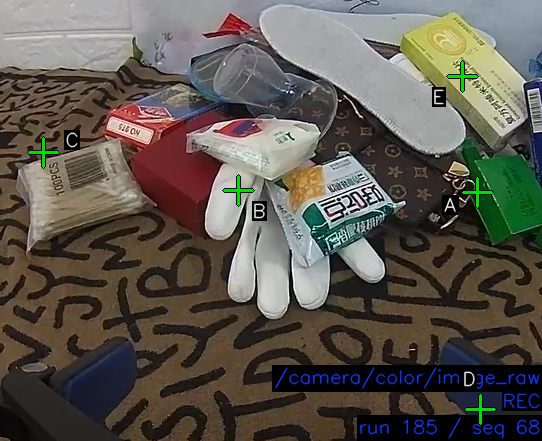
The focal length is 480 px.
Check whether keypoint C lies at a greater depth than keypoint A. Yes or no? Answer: Yes
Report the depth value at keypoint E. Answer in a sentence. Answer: It's 348 millimetres away.
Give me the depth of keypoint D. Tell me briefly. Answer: 103 millimetres.
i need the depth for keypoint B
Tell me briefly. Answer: About 283 millimetres.
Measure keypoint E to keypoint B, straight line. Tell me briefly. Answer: Looks like 209 millimetres.
